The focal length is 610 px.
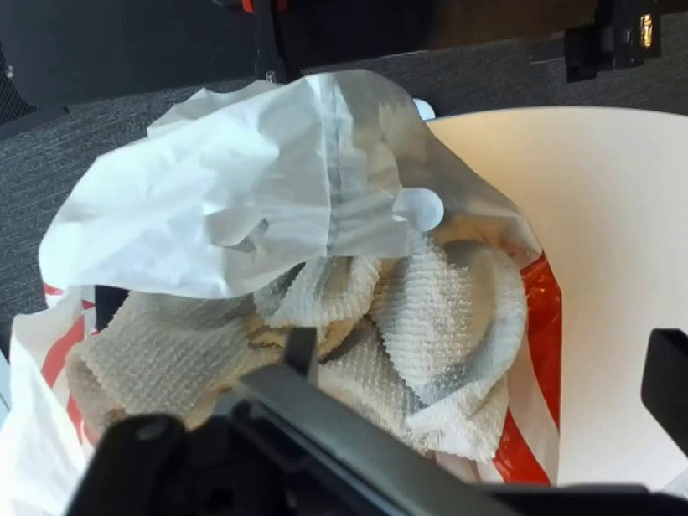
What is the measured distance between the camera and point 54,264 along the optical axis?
257mm

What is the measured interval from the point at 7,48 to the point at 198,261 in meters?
0.298

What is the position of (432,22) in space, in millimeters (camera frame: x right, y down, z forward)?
(59, -156, 405)

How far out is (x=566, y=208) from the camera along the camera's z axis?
0.439 meters

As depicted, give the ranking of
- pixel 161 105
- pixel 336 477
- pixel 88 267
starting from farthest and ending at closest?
pixel 161 105, pixel 88 267, pixel 336 477

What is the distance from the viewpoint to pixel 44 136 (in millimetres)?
1201

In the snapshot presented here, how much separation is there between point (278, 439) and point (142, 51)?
0.377 meters

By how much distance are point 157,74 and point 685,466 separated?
0.513m

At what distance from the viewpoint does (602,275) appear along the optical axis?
45.5 cm

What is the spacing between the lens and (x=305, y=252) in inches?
9.59

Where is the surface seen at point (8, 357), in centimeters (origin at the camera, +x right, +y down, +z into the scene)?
(-71.8, 21.4, 134.7)

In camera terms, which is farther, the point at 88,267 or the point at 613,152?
the point at 613,152

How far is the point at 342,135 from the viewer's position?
0.752 feet

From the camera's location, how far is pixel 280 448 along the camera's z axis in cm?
10.2

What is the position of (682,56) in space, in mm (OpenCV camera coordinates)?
(620, -369, 1107)

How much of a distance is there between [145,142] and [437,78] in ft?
3.222

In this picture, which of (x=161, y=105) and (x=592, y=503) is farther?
(x=161, y=105)

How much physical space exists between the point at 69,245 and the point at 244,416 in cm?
16.6

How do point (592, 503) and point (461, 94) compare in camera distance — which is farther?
point (461, 94)

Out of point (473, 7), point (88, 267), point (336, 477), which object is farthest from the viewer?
point (473, 7)

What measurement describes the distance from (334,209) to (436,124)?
20.8 cm

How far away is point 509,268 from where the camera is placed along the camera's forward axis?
0.341m

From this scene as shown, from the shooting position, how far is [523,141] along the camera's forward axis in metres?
0.423
